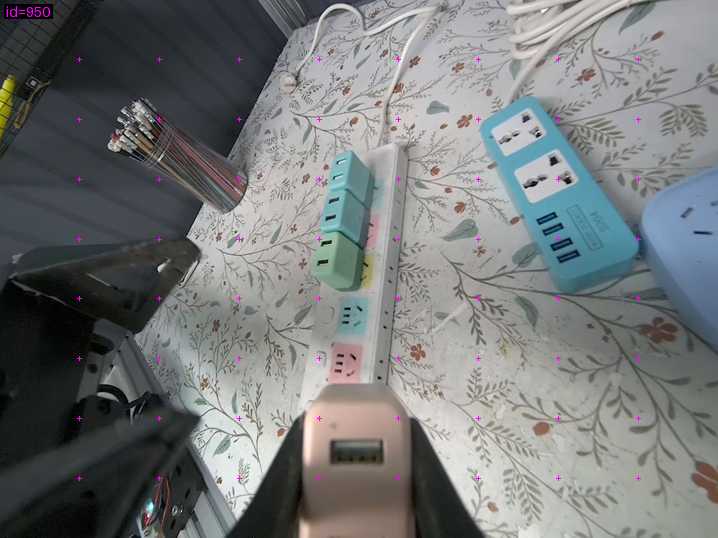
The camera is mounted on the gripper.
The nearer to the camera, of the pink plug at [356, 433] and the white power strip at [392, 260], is the pink plug.
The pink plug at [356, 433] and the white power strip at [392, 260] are 237 mm apart.
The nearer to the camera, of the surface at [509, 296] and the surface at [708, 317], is the surface at [708, 317].
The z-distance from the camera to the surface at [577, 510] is 188 mm.
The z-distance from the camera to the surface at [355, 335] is 282 mm.
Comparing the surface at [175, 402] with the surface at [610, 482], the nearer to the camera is the surface at [610, 482].
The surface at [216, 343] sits 447 mm from the camera.
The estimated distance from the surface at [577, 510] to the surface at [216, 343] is 432 mm.
